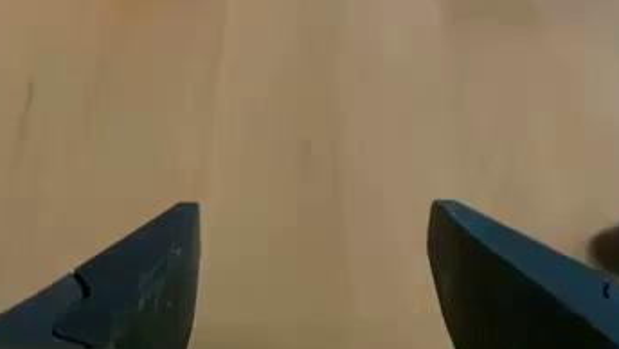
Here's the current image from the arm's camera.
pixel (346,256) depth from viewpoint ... 200 millimeters
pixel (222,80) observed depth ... 214 millimeters
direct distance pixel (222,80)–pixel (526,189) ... 122 millimeters
